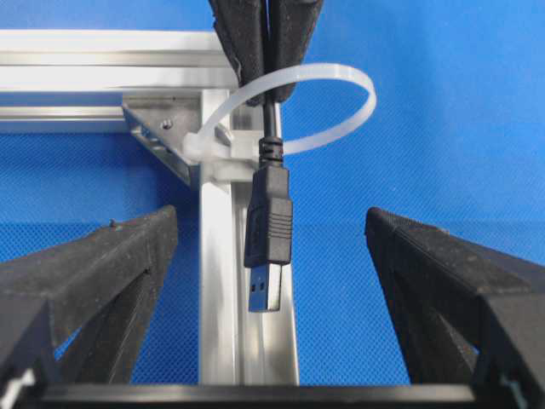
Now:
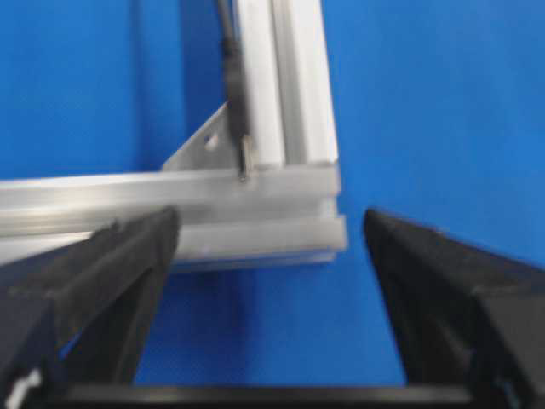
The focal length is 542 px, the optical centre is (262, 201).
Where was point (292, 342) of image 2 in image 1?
out of view
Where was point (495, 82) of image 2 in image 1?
out of view
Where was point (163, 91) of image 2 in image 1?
out of view
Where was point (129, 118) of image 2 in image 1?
out of view
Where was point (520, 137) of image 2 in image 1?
out of view
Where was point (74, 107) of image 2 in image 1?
out of view
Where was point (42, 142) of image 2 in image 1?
out of view
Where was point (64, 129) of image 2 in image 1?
out of view
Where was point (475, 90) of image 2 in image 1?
out of view
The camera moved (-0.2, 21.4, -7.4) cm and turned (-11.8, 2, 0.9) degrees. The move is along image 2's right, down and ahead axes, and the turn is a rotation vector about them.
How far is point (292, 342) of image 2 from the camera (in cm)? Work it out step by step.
Same point in image 1: out of view, so can't triangulate
Depth ≈ 19.3 cm
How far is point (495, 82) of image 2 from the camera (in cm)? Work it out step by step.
Same point in image 1: out of view, so can't triangulate
Depth ≈ 23.1 cm
